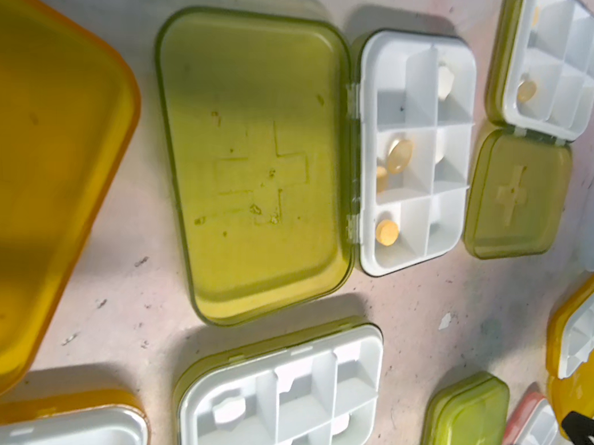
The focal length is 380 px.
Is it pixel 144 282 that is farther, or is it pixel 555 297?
pixel 555 297

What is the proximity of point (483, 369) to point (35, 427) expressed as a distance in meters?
0.263

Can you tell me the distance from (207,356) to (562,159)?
247mm

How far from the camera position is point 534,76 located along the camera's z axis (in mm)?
196

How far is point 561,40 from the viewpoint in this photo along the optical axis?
197 millimetres

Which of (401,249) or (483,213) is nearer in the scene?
(401,249)

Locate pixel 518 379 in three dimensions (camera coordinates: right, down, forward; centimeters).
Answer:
(19.0, 12.6, 30.1)

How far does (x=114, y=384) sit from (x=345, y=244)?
100 millimetres

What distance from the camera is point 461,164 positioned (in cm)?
18.1

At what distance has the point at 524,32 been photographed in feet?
0.608

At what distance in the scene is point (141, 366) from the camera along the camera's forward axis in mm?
144

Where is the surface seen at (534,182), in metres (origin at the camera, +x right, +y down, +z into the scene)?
(0.155, -0.024, 0.233)

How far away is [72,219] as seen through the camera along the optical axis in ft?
0.402

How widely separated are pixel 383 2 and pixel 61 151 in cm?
12.7

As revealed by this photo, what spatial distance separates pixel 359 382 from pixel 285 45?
0.142 m

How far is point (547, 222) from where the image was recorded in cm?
25.1

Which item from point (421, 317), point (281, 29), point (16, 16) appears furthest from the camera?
point (421, 317)

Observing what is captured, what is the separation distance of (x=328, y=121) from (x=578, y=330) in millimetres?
303

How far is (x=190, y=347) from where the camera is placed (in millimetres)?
152

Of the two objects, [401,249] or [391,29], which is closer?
[391,29]

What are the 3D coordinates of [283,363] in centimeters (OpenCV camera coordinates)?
(-0.4, 5.6, 16.1)

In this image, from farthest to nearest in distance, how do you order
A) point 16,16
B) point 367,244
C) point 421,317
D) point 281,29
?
point 421,317, point 367,244, point 281,29, point 16,16

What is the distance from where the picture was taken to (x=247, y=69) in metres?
0.135
